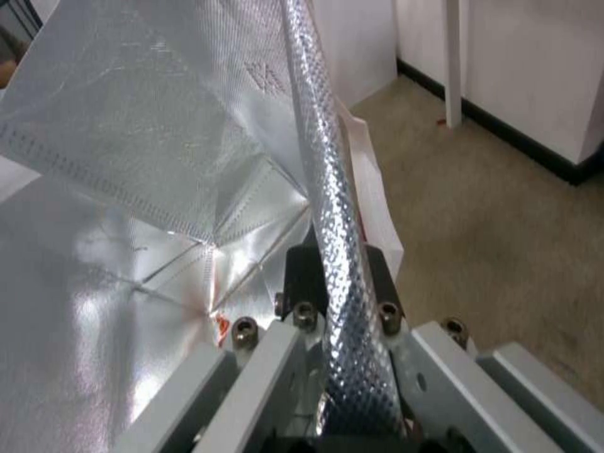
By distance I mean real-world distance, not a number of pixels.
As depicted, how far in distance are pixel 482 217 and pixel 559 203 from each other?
0.198m

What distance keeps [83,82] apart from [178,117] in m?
0.061

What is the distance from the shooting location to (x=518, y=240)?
837 millimetres

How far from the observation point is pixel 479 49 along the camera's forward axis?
40.11 inches

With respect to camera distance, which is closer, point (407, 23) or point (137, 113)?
point (137, 113)

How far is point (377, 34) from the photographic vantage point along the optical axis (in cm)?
137.8

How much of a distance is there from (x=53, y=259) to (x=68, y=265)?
0.033ft

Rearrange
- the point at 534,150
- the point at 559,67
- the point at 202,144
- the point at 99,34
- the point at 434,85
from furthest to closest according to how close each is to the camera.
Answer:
the point at 434,85 > the point at 534,150 > the point at 559,67 > the point at 202,144 > the point at 99,34

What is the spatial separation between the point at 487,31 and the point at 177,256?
110.2cm

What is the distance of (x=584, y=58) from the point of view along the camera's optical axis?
73.2cm

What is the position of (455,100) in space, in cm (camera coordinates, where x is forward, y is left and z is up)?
(112.6, -57.0, 36.6)

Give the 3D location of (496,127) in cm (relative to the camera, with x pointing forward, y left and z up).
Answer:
(106.3, -68.6, 27.7)

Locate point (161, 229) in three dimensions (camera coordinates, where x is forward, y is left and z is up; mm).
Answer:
(268, 125, 1)

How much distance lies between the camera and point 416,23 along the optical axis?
4.201 ft

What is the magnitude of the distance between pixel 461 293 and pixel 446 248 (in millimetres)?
126

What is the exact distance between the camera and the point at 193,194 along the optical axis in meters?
0.268

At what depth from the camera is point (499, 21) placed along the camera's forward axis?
910 mm

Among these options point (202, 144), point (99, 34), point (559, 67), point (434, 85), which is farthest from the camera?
point (434, 85)

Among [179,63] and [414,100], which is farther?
[414,100]

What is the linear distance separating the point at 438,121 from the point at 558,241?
0.565 metres

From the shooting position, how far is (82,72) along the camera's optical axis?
20.0 cm

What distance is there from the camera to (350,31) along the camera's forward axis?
1328 mm
